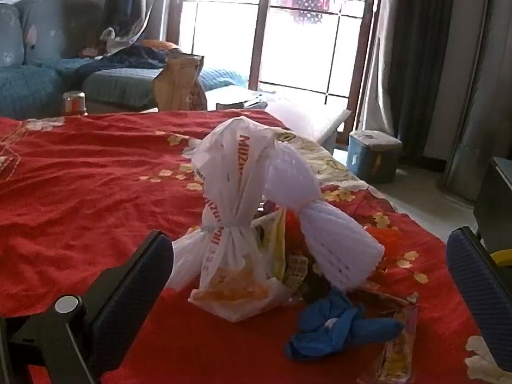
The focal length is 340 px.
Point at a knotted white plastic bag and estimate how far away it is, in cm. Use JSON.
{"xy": [346, 253], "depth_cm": 26.1}
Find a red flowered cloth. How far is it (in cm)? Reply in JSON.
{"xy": [32, 206], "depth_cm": 31.0}
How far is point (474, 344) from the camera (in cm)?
22.8
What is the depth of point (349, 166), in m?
2.06
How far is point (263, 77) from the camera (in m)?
2.66
